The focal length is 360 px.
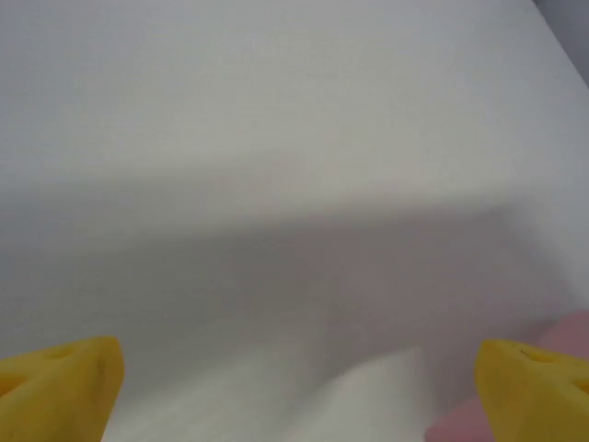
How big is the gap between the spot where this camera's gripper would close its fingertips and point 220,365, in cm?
7.0

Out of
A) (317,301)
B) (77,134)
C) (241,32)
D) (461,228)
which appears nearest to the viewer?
(77,134)

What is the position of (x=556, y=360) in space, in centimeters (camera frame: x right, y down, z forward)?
(5.6, 2.9, 7.5)

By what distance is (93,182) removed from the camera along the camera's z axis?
15.3 centimetres

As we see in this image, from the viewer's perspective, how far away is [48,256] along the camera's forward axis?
0.135 m

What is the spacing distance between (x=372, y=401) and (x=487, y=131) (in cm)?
28.0

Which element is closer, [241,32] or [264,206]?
[264,206]

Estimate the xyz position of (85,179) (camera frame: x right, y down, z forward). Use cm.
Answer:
(-8.8, -1.8, 15.2)

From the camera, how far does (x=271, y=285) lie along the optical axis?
0.174 m

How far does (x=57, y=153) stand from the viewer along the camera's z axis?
0.493 ft

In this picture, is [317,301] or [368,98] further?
[368,98]

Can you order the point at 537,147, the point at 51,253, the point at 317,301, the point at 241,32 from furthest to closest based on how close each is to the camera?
the point at 537,147
the point at 241,32
the point at 317,301
the point at 51,253

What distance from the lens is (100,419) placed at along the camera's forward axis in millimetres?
87

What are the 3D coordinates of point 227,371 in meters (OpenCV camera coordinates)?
(-0.027, 0.063, 0.150)

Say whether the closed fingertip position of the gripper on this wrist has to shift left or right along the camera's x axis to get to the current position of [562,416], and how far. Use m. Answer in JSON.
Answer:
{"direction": "right", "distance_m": 0.046}

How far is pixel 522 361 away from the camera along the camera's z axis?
75 millimetres

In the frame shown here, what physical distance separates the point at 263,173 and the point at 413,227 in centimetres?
10.9

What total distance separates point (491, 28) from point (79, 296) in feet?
1.724

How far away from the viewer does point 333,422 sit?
0.537 feet

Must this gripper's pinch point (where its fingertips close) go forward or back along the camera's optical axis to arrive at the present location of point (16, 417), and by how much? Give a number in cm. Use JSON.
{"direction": "back", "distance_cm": 3.1}

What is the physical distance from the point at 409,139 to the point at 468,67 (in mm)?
168

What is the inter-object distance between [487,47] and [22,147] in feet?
1.528

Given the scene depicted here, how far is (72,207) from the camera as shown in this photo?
0.145m

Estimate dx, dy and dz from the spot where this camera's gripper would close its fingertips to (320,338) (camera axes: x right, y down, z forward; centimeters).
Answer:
(1.2, 2.3, 8.3)

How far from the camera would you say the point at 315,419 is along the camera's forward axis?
0.526 ft

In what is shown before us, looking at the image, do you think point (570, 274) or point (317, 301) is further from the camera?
point (570, 274)

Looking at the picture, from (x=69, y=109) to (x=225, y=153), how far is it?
7.3 centimetres
